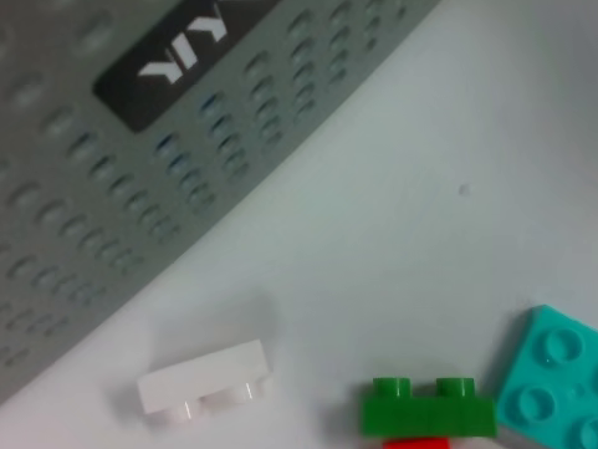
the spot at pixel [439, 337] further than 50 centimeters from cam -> no
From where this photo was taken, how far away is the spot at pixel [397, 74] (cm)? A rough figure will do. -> 21 centimeters
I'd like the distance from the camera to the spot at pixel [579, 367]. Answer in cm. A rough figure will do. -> 18 centimeters
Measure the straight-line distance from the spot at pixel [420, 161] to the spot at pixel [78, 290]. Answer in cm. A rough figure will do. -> 10 centimeters
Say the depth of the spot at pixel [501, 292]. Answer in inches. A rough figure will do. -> 8 inches
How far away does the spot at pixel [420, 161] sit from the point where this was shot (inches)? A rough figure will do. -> 8 inches
